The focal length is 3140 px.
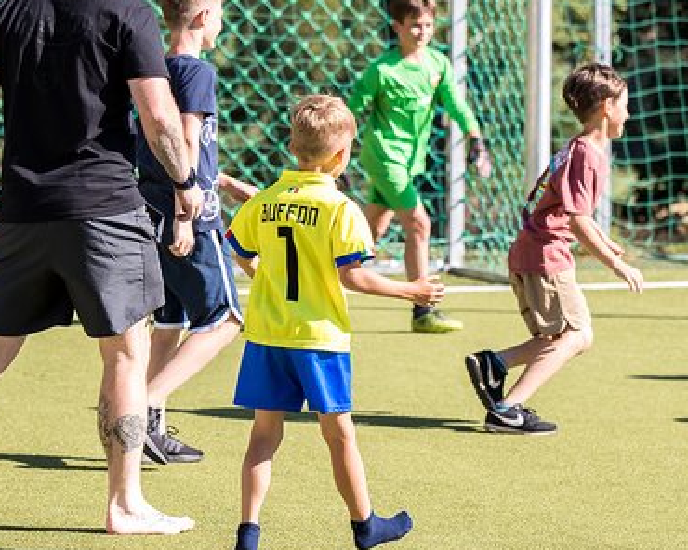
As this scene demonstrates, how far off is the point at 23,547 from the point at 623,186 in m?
16.2

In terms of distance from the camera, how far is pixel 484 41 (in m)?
19.3

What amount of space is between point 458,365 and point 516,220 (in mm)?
5486

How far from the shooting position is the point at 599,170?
36.2 ft

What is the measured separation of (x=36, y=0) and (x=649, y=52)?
15576 mm

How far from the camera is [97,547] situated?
26.8 feet

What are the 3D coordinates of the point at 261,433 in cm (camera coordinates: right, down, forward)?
(-21, 40, 796)

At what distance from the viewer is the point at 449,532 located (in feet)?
27.9

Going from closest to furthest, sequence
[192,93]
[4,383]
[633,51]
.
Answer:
[192,93] → [4,383] → [633,51]

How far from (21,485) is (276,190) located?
1.74 m

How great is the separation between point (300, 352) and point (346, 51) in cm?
1334

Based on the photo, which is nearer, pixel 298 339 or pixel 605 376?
pixel 298 339

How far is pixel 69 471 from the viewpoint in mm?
9747

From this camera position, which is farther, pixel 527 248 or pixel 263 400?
pixel 527 248

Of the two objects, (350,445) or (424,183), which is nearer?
(350,445)

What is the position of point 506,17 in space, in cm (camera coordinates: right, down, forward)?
(99, -157, 1915)

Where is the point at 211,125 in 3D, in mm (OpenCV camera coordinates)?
(-426, -479, 10035)

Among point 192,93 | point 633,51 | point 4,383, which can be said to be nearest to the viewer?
point 192,93

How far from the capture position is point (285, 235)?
314 inches

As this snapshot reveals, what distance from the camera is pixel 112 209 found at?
8231 millimetres

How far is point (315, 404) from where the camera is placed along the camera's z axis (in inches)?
310

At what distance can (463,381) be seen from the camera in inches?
508

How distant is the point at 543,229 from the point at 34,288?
11.0 feet
